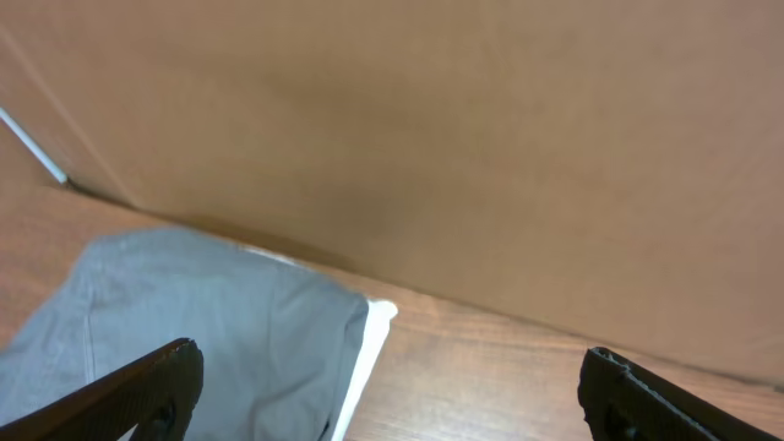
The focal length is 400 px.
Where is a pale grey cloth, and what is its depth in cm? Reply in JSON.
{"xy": [164, 283], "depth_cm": 33.1}
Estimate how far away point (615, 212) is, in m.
0.282
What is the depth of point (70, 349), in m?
0.302
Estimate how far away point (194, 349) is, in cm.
9.4
